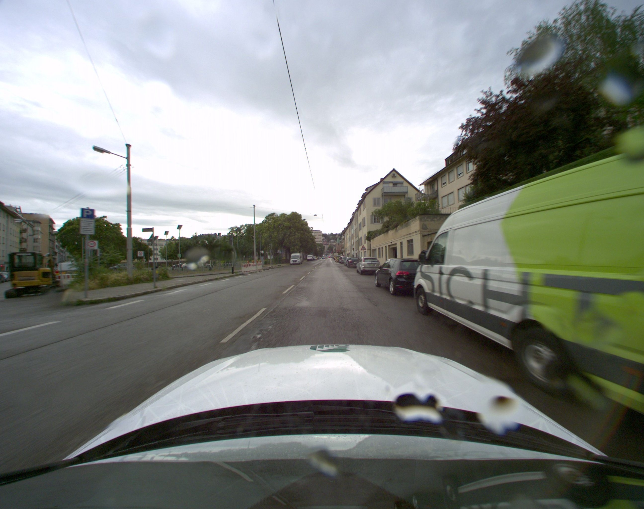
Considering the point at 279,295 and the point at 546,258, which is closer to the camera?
the point at 546,258

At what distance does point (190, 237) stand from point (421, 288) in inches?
1721

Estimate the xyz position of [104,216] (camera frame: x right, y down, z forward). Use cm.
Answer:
(-6265, -1012, 6791)

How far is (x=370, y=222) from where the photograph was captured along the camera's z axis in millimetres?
45934

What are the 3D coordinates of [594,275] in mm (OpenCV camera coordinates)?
(2469, 206, 2216)

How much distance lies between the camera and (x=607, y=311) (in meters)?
2.12

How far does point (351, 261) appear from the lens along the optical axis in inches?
1227

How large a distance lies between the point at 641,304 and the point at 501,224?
183 cm

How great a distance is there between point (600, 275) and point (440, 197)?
37.1m

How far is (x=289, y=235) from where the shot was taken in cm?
6388

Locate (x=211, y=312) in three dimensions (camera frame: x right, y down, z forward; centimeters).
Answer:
(-331, 166, 691)

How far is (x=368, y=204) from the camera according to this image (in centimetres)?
4602

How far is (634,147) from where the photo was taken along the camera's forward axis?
2.06 m

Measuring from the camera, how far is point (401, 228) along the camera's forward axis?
2420 centimetres

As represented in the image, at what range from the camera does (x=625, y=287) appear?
201 cm

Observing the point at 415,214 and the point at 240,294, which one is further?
the point at 415,214

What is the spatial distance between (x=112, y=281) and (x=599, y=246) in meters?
20.9

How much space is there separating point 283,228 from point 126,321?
49.7 metres

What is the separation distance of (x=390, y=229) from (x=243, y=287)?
1858 centimetres

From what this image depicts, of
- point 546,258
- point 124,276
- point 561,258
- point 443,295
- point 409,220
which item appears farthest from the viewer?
point 409,220

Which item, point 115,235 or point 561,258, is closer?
point 561,258

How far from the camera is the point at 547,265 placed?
2.73 metres

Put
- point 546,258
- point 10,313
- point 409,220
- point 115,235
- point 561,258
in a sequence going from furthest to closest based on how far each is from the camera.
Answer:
point 115,235
point 409,220
point 10,313
point 546,258
point 561,258
